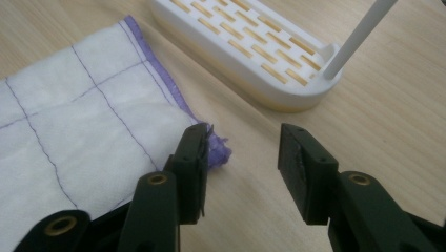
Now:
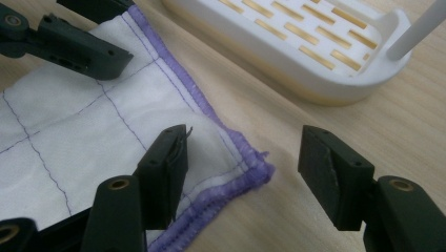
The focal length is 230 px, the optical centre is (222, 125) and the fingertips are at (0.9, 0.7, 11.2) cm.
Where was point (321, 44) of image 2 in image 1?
[278, 63]
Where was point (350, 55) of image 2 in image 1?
[300, 73]
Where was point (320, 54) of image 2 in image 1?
[277, 71]
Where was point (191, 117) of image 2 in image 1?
[169, 109]
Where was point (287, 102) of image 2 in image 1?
[250, 107]
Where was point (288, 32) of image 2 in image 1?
[254, 51]
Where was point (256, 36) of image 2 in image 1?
[228, 53]
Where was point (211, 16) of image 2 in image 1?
[194, 34]
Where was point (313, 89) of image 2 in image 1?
[270, 97]
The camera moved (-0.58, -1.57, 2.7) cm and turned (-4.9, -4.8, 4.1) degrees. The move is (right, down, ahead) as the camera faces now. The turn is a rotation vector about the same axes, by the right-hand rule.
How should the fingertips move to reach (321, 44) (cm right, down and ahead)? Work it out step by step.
Same point in image 1: (278, 63)
Lens distortion: small
With the camera's turn undone = (278, 63) rotated by (4.9, 4.8, -4.1) degrees = (295, 35)
Disparity in x = 295 - 321 = -26 px
Pixels from centre = 295 - 222 = 73 px
Depth = (focal length * move right - pixels from centre * move ahead) / disparity = (230 * (-0.58) - 73 * 2.7) / (-26) = (-133.4 - 197.1) / (-26) = -330.5 / (-26) = 12.7 cm
Right of the camera = (x - centre x) * depth / focal length = (321 - 222) * 12.7 / 230 = 5.5 cm
Down from the camera = (y - centre y) * depth / focal length = (44 - 125) * 12.7 / 230 = -4.5 cm
Offset = (right, down, depth) - fingertips = (5.5, -4.5, 12.7) - (0.9, 0.7, 11.2) = (4.6, -5.2, 1.5) cm
If I closed now, would that point be between the fingertips? no
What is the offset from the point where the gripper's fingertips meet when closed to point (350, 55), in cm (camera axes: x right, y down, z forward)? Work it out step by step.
Same point in image 1: (300, 73)
Lens distortion: small
With the camera's turn undone = (300, 73) rotated by (4.9, 4.8, -4.1) degrees = (320, 43)
Disparity in x = 320 - 350 = -30 px
Pixels from centre = 320 - 222 = 98 px
Depth = (focal length * move right - pixels from centre * move ahead) / disparity = (230 * (-0.58) - 98 * 2.7) / (-30) = (-133.4 - 264.6) / (-30) = -398 / (-30) = 13.3 cm
Right of the camera ~ 7.5 cm
Down from the camera ~ -4.2 cm
Offset = (right, down, depth) - fingertips = (7.5, -4.2, 13.3) - (0.9, 0.7, 11.2) = (6.6, -4.9, 2.1) cm
If I closed now, would that point be between the fingertips? no
